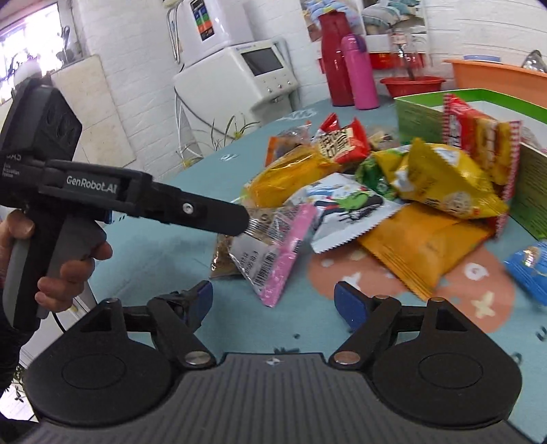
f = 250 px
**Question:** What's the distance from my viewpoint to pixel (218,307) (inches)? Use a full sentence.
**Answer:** Pixel (218,307) is at a depth of 7.1 inches.

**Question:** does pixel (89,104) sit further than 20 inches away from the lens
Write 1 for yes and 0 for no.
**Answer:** 1

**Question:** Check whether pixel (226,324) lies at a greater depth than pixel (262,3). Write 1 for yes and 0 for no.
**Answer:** 0

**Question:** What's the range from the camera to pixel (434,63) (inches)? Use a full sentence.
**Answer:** The distance between the lens and pixel (434,63) is 20.3 inches.

